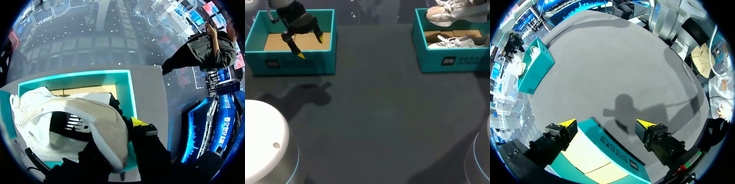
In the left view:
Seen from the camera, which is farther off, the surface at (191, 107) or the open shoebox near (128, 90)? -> The surface at (191, 107).
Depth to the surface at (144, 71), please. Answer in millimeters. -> 394 mm.
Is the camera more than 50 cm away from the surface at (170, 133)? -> Yes.
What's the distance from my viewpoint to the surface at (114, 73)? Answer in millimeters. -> 194 mm.
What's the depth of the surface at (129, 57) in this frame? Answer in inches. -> 43.1 in.
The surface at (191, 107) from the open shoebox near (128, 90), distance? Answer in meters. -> 2.513 m.
